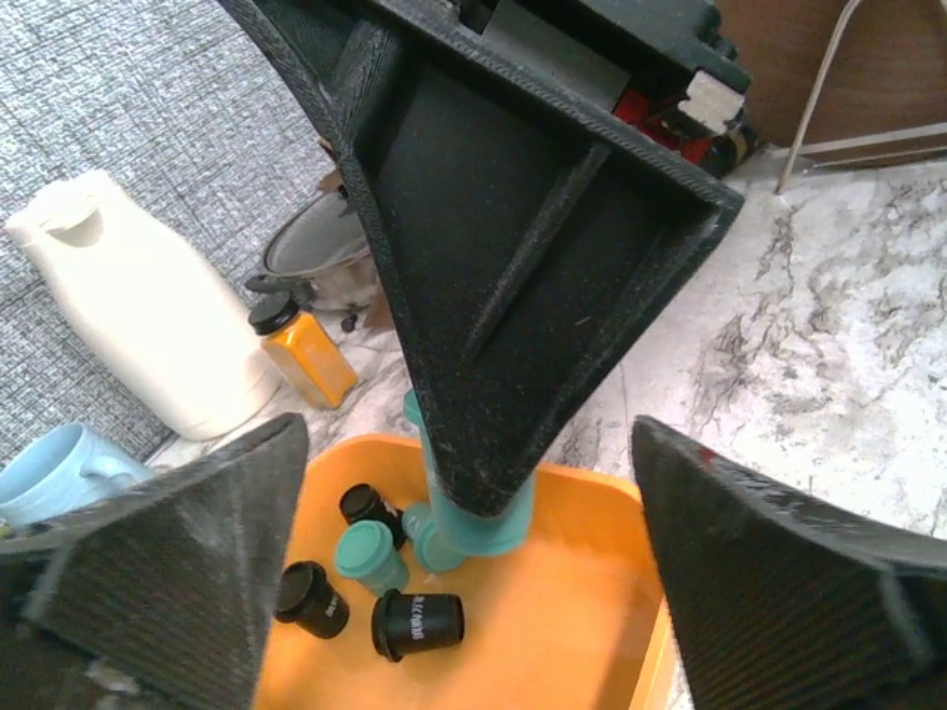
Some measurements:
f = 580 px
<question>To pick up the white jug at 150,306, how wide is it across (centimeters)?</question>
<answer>12.4 cm</answer>
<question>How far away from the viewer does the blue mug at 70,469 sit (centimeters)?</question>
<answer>46.1 cm</answer>
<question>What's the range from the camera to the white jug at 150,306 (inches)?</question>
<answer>19.5 in</answer>
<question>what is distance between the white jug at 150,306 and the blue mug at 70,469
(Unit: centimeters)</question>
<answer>14.6 cm</answer>
